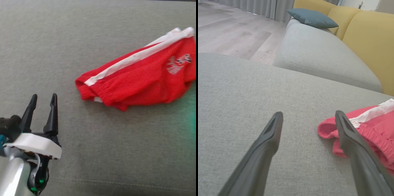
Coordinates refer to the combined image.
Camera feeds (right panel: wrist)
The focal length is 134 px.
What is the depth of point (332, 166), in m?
0.188
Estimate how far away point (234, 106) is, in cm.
22.2
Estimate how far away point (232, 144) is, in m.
0.172
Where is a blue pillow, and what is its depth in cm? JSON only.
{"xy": [312, 18], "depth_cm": 145.0}
